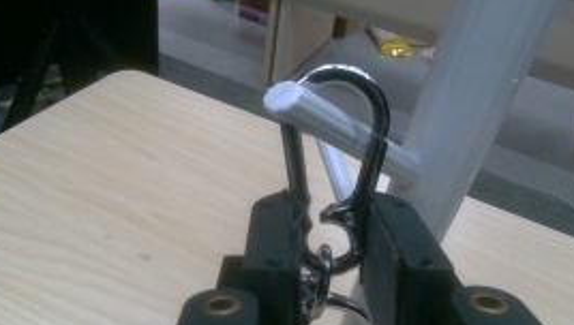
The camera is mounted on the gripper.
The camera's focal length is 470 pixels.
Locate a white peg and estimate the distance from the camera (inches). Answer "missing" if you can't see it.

(337, 125), 3 in

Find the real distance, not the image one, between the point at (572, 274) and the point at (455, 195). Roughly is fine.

The distance is about 12 in.

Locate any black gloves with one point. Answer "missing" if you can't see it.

missing

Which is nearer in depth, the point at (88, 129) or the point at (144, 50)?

The point at (88, 129) is nearer.

